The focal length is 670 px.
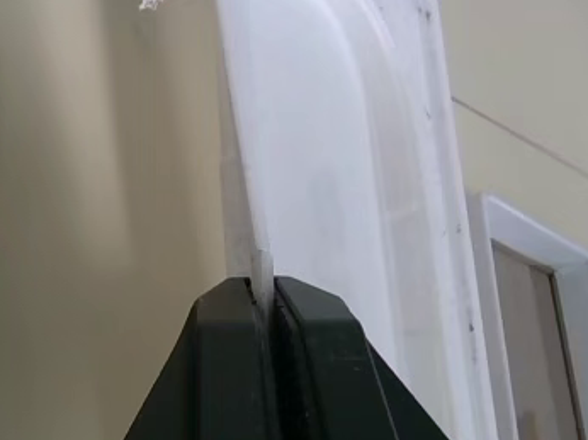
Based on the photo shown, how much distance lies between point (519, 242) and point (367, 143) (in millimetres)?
159

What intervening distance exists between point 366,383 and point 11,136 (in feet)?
0.363

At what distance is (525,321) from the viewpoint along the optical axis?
298 millimetres

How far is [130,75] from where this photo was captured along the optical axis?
18.0 centimetres

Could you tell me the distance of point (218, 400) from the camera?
6.5 cm

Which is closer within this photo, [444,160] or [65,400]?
[65,400]

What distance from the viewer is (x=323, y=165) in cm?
15.4

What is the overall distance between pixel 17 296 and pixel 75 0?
8.6cm

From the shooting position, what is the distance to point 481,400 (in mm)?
168

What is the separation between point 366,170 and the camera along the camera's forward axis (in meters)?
0.164

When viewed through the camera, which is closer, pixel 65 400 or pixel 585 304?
pixel 65 400

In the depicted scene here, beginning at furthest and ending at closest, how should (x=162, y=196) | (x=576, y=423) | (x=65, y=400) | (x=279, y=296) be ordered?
(x=576, y=423), (x=162, y=196), (x=65, y=400), (x=279, y=296)

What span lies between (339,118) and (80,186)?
2.49 inches

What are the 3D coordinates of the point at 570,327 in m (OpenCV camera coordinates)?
(0.124, 0.049, 0.322)

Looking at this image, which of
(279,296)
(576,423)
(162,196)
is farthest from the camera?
(576,423)

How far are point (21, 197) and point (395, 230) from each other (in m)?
0.087

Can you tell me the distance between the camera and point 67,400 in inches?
5.25

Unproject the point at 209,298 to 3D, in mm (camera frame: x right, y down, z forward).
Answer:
(-11, 10, 85)

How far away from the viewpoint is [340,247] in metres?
0.151

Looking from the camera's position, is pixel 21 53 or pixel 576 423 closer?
pixel 21 53

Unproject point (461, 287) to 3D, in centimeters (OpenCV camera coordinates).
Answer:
(3.9, 1.6, 16.7)

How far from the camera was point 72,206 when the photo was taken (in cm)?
15.1
